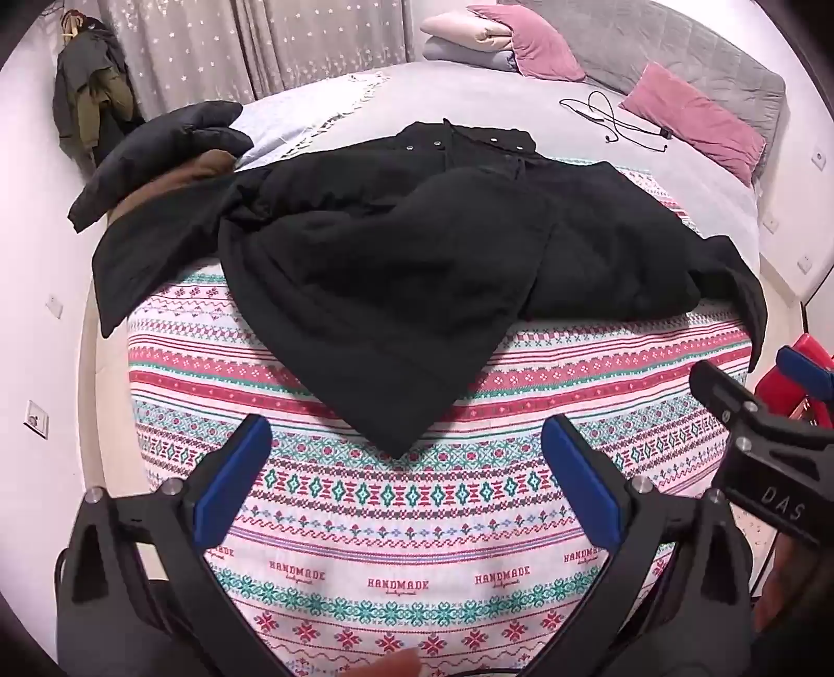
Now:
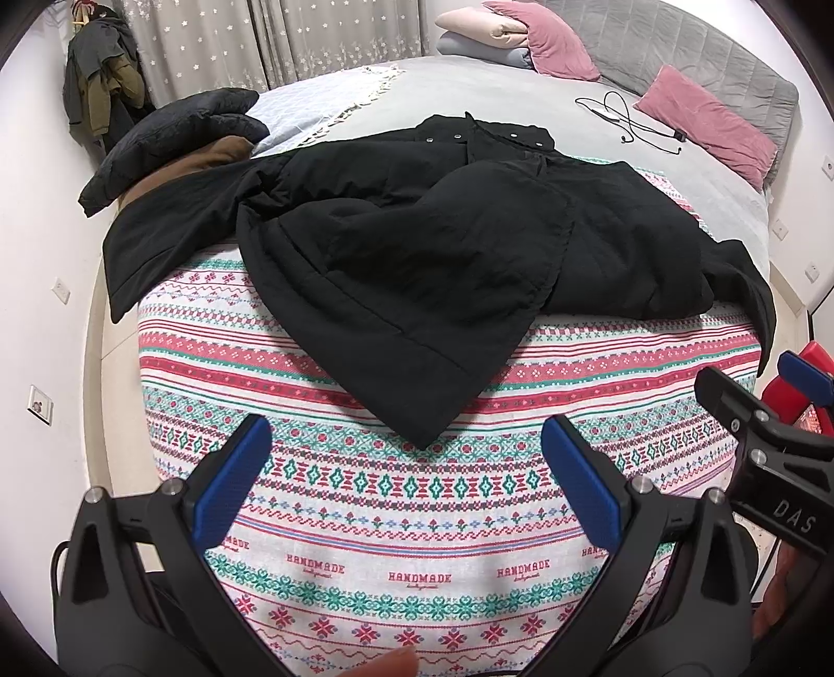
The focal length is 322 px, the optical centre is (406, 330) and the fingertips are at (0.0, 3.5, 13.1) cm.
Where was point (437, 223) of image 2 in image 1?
[412, 232]
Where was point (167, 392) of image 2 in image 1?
[155, 405]
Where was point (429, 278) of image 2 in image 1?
[404, 289]
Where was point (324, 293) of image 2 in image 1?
[301, 306]
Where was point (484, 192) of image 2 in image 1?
[460, 199]
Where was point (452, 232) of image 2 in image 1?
[428, 240]
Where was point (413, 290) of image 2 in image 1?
[388, 301]
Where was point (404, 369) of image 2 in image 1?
[378, 380]
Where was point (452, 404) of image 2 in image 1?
[426, 414]
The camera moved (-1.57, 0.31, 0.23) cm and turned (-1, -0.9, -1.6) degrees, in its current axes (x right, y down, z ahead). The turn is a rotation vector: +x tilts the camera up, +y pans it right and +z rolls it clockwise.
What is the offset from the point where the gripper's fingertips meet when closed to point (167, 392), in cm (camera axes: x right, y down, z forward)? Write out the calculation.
Same point in image 1: (155, 405)
Lens distortion: too large to triangulate
Estimated depth ≈ 23.8 cm
Right of the camera ≈ -22.6 cm
Down from the camera ≈ 5.8 cm
From the fingertips = (right, down, depth) - fingertips = (-22.6, 5.8, 23.8) - (0.0, 3.5, 13.1) = (-22.6, 2.3, 10.7) cm
If I closed now, would that point be between the fingertips? no
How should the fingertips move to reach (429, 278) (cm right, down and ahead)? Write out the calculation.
Same point in image 1: (404, 289)
Lens distortion: small
Without the rotation = (404, 289) rotated by (1, 0.9, 1.6) degrees = (410, 283)
Parallax in x = 410 - 429 = -19 px
Pixels from centre = 410 - 406 = 4 px
Depth = (focal length × move right - pixels from centre × move ahead) / parallax = (322 × (-1.57) - 4 × 0.23) / (-19) = (-505.54 - 0.92) / (-19) = -506.46 / (-19) = 26.7 cm
Right of the camera = (x - centre x) × depth / focal length = (429 - 406) × 26.7 / 322 = 1.9 cm
Down from the camera = (y - centre y) × depth / focal length = (278 - 330) × 26.7 / 322 = -4.3 cm
From the fingertips = (right, down, depth) - fingertips = (1.9, -4.3, 26.7) - (0.0, 3.5, 13.1) = (1.9, -7.8, 13.6) cm
If I closed now, would that point be between the fingertips? no
